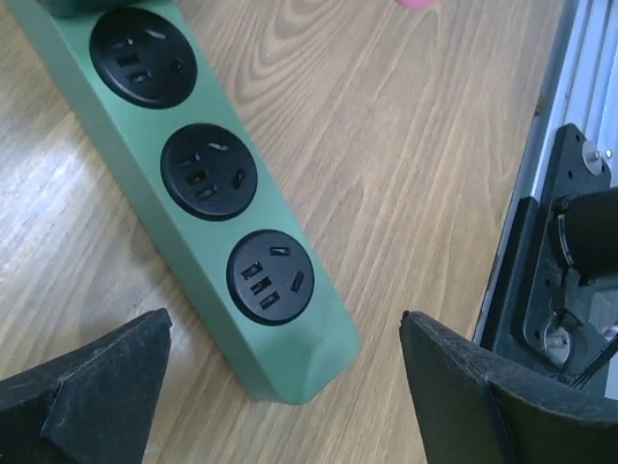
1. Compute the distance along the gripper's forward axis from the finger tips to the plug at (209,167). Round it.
about 5 cm
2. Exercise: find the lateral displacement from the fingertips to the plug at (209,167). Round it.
left 3 cm
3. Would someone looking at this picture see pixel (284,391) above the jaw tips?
no
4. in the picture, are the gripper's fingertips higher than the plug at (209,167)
no
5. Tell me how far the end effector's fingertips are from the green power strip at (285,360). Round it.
about 3 cm
